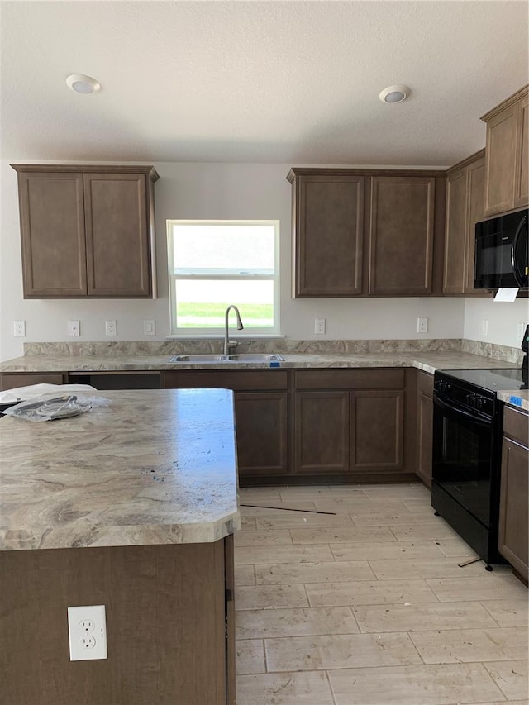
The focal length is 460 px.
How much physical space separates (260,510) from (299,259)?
1.84m

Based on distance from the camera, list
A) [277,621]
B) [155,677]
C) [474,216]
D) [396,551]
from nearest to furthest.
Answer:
[155,677] < [277,621] < [396,551] < [474,216]

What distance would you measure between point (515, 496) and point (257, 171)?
2974 mm

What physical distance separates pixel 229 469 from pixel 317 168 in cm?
301

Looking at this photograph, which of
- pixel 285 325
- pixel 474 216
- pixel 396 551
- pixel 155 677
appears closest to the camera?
pixel 155 677

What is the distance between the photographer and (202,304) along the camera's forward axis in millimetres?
3914

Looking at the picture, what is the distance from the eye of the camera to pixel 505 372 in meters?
2.80

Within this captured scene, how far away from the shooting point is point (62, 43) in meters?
2.07

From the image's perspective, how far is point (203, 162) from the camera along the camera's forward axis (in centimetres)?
373

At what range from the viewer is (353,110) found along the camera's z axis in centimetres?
276

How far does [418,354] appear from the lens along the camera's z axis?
3725 millimetres

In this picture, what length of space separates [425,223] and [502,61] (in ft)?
4.62

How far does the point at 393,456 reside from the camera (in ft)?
11.3

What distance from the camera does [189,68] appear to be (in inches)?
90.0

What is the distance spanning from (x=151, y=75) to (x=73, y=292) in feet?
5.52

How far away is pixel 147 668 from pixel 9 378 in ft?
8.74

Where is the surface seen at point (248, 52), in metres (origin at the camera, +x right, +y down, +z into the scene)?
(-0.08, -1.41, 2.16)

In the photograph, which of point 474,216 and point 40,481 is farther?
point 474,216

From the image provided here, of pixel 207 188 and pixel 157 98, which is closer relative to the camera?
pixel 157 98

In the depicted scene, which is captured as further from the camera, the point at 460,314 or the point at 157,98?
the point at 460,314

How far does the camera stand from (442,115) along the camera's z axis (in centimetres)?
282

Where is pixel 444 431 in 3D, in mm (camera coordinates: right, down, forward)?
(1110, 485, 2834)

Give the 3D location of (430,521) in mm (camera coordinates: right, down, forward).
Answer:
(1044, 1067, 2891)
